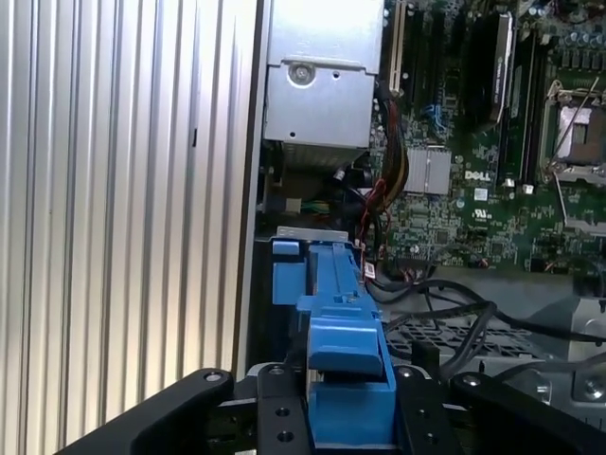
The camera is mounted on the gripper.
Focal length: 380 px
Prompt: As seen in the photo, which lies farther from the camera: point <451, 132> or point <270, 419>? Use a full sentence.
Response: Between point <451, 132> and point <270, 419>, the object deeper in the scene is point <451, 132>.

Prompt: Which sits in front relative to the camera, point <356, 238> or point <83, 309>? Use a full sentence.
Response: Of point <356, 238> and point <83, 309>, nearest the camera position is point <356, 238>.

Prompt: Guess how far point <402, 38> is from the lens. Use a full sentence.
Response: The depth at point <402, 38> is 35.2 cm.

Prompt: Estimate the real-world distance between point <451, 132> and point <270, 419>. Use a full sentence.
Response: In the real scene, point <451, 132> and point <270, 419> are separated by 34.9 cm, point to point.

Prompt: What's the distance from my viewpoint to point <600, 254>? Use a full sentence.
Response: The depth of point <600, 254> is 38.3 cm.

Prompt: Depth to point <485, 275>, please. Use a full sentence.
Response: From where the picture was taken, point <485, 275> is about 39.2 cm away.

